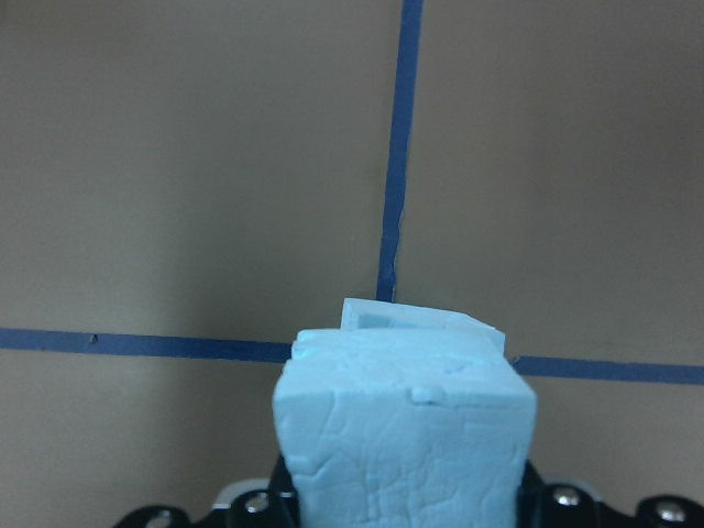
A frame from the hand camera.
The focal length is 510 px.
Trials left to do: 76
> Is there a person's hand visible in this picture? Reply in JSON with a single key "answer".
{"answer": "no"}
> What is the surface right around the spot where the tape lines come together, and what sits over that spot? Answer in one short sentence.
The tape lines run along a plain grey-brown surface, and a pale blue block-like object is in front of the spot where they would meet.
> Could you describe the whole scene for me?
The view shows a plain grey-brown surface marked with strips of blue tape, one running up and the other running across. A pale blue, creased block-like shape fills the lower middle, with another pale piece just behind it. Dark parts with shiny round fasteners show along the bottom edge.
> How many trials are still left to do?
76 trials
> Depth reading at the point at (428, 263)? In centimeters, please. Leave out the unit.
25.3
